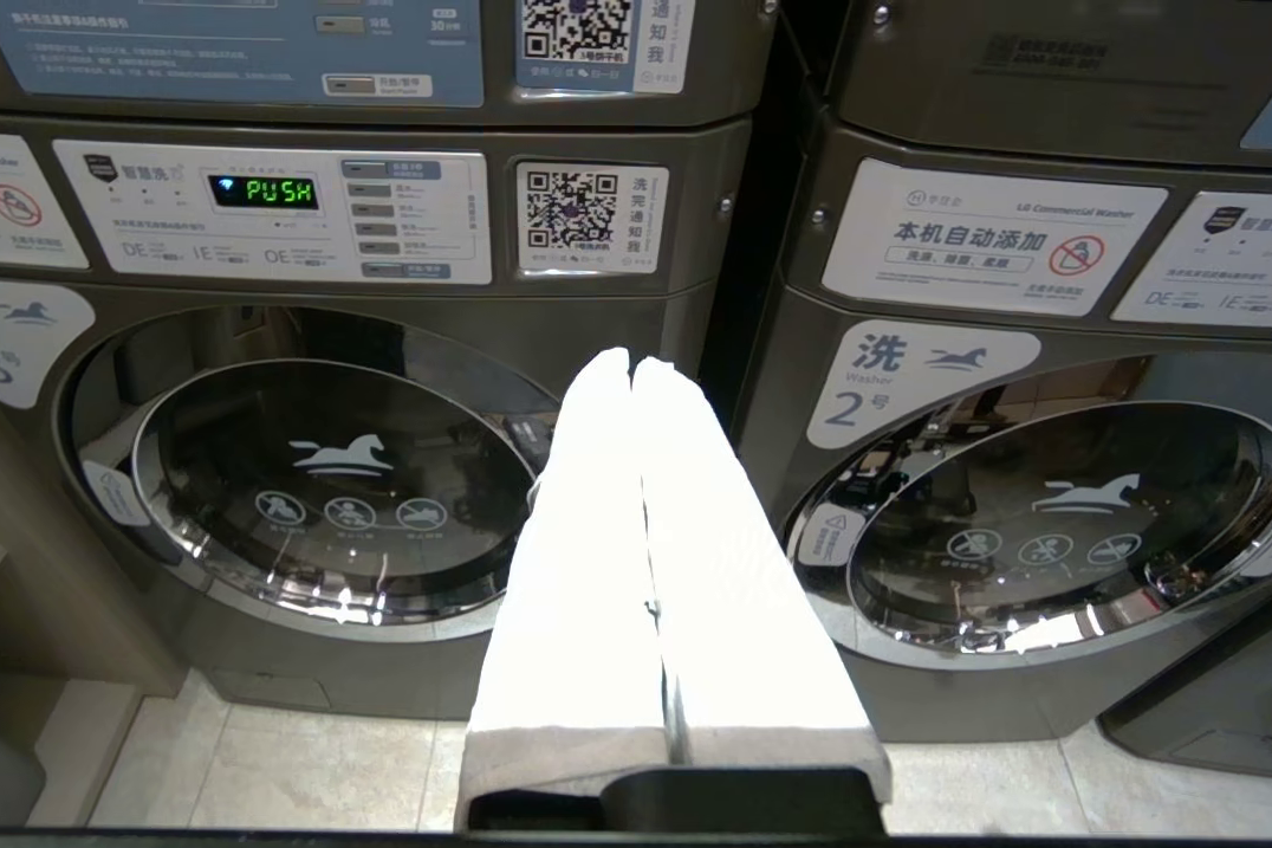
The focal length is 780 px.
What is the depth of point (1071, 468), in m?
0.720
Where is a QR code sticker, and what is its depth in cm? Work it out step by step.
Pixel: (572, 196)
Opposite edges: (526, 208), (616, 211)
Size in pixels = √((616 - 526)² + (211 - 208)²) = 90 px
Physical size ≈ 6.1 cm
Depth = focal length · physical size / size in pixels = 780 · 6.1 / 90 = 52.9 cm
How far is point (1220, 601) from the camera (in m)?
0.866
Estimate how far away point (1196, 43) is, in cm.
41.8
